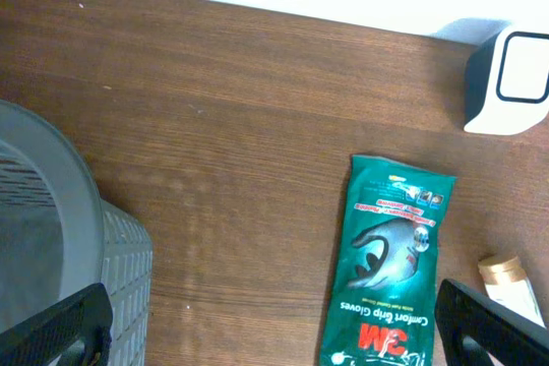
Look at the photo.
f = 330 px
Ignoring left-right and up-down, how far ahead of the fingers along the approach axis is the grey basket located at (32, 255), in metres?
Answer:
Around 0.241 m to go.
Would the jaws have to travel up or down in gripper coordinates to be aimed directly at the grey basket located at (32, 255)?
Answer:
Move the gripper down.
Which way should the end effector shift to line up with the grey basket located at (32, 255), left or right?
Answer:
Hmm, left.
